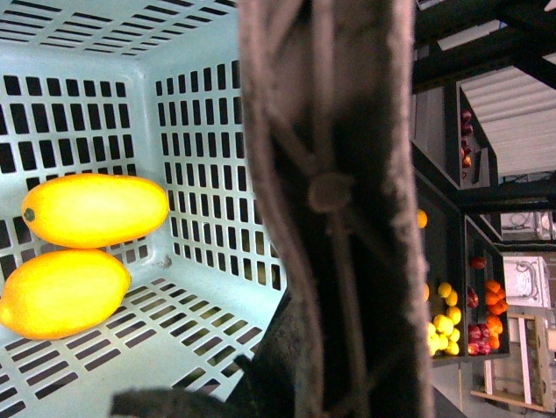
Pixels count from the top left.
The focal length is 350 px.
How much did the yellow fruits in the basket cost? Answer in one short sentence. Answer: I can't tell their price from the photo.
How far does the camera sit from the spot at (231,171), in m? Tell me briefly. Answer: I'd estimate 0.285 m.
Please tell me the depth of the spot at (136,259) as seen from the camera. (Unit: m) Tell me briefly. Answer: Roughly 0.345 m from the viewpoint.
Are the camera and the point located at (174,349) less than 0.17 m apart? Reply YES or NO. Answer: NO.
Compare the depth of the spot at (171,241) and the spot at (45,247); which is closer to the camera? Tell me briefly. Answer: The spot at (45,247) is nearer.
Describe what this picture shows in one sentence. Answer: A dark gripper is held over a pale plastic basket holding two yellow, oval fruits, with shelves of colourful fruit in the background on the right.
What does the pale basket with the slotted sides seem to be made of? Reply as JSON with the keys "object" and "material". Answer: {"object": "basket", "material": "plastic"}
